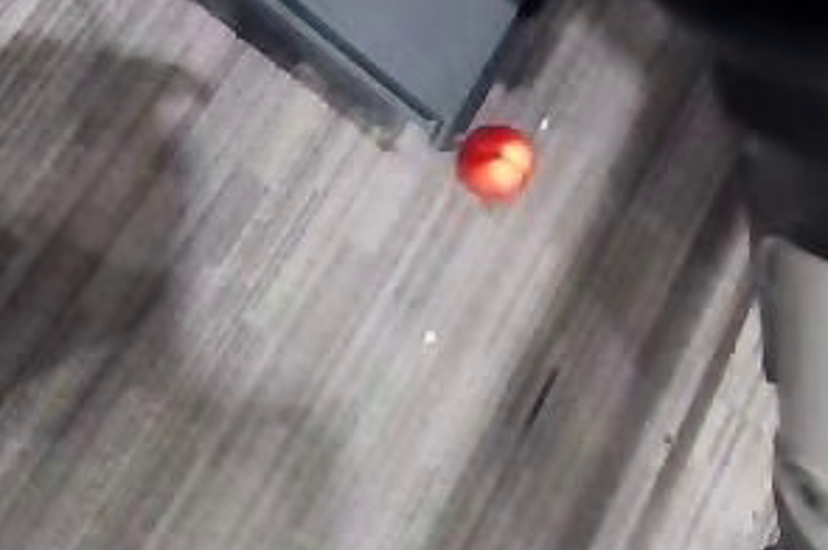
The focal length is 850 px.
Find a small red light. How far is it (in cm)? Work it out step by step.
Position in the image: (495, 164)
Endpoints: (458, 164), (534, 164)
Size in the image = 534 - 458 = 76 px
True size: about 6.3 cm
Distance from the camera = focal length * true size / size in the image = 850 * 6.3 / 76 = 70.5 cm
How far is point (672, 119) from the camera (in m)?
0.85
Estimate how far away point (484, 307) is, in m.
0.76
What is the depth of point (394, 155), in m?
0.71
